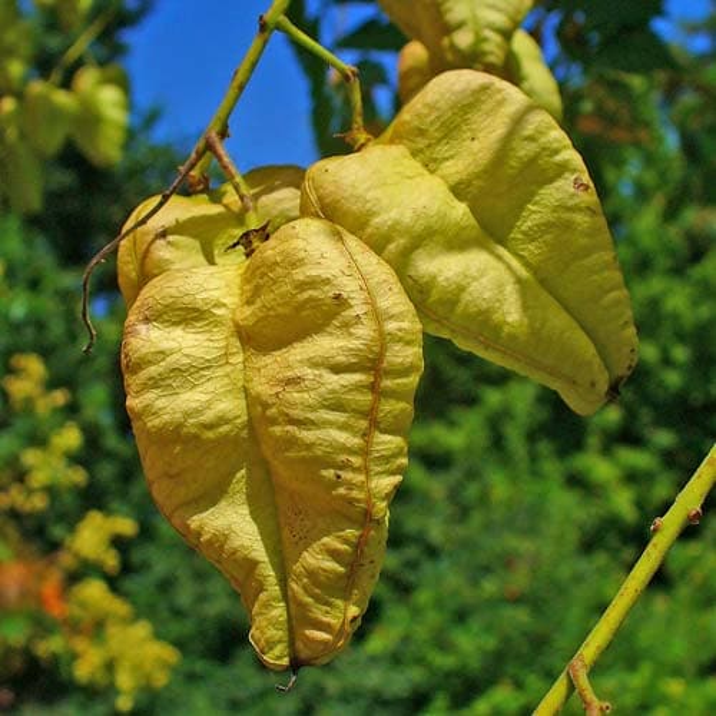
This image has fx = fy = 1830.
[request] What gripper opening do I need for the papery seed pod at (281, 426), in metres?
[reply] 0.027
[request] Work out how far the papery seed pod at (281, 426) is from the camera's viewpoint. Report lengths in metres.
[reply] 0.180
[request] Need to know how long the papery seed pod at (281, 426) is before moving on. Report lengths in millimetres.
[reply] 43
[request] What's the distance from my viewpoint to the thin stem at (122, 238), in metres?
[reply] 0.202
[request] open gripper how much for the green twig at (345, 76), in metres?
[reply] 0.002
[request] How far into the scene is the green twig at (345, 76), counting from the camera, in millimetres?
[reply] 217
